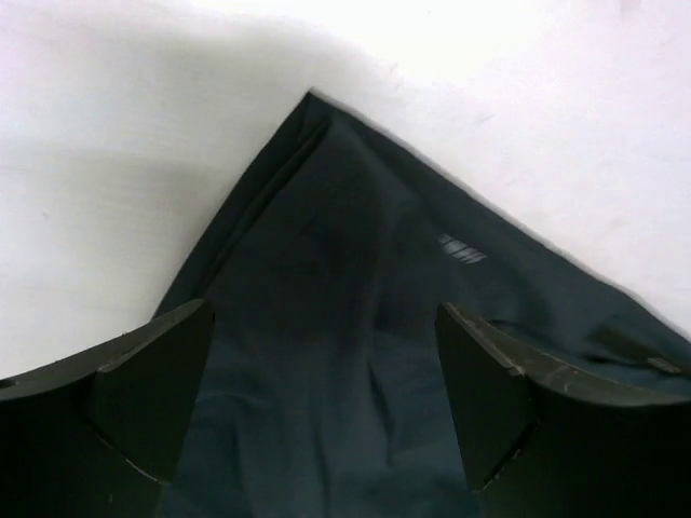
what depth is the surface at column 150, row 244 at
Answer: Estimated at 20.9 cm.
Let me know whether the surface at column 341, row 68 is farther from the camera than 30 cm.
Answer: no
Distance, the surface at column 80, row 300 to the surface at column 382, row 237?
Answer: Best guess: 16.1 cm.
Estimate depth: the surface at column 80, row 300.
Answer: Maybe 22.1 cm.
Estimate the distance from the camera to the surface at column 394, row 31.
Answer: 17.1 cm.
